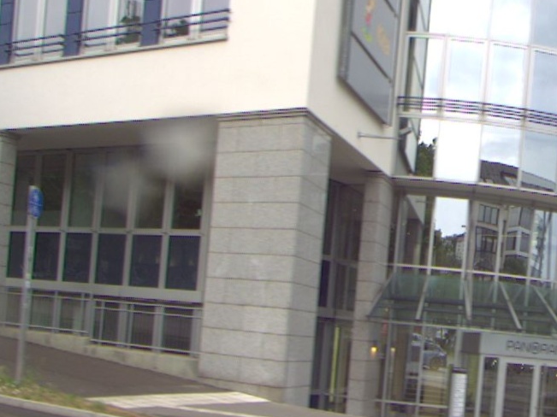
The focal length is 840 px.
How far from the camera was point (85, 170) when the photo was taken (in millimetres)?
23831

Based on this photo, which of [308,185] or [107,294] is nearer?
[308,185]

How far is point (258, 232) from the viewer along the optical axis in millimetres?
16253

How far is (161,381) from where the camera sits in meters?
16.6

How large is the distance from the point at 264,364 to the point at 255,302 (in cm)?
115

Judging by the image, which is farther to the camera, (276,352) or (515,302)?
(515,302)

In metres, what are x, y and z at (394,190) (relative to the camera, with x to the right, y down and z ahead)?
(2.94, -0.44, 21.68)

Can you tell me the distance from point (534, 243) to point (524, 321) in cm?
277

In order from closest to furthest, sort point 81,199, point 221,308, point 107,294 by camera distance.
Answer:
point 221,308 → point 107,294 → point 81,199

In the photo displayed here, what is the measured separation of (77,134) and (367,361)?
329 inches

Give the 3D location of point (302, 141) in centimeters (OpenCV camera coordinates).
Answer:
(49, -115, 1593)

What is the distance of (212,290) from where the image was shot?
55.1 ft

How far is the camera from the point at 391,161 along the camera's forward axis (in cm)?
2143

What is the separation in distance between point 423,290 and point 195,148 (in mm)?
6362

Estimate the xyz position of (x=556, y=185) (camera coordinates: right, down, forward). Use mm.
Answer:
(7026, -657, 20928)

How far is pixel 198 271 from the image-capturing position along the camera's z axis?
790 inches

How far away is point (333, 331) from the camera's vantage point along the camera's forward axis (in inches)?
914

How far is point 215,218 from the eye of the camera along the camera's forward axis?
17.0m

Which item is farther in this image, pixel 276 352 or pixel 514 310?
pixel 514 310

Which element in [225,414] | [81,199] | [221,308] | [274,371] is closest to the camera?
[225,414]

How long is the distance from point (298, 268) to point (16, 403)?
229 inches

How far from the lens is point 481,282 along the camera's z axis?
21.4 metres

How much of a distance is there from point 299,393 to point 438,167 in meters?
7.67
